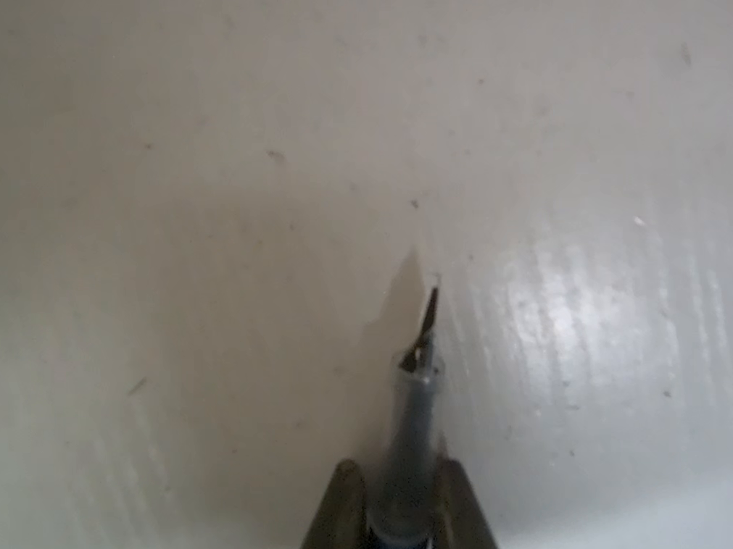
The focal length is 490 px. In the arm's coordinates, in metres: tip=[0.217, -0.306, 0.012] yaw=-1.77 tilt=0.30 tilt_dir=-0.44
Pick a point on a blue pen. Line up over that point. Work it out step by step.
Blue pen: at (410, 405)
Going straight down, the gripper lands at: (397, 493)
Error right in the picture ≈ 0.003 m
Error up in the picture ≈ 0.015 m
Picture right, in the arm's axes = (cos(yaw), sin(yaw)) = (cos(-1.77), sin(-1.77)) = (-0.198, -0.980)
Picture up, in the arm's axes = (-sin(yaw), cos(yaw)) = (0.980, -0.198)
Move = error right × picture right + error up × picture up = 0.003 × (-0.198, -0.980) + 0.015 × (0.980, -0.198) = (0.014, -0.006) m
New position = tip + move = (0.217, -0.306) + (0.014, -0.006) = (0.231, -0.312) m
Length of the move = √(0.014² + (-0.006)²) = 0.015 m
Lined up to begin with (within 0.02 m)? 0.015 < 0.02, so yes
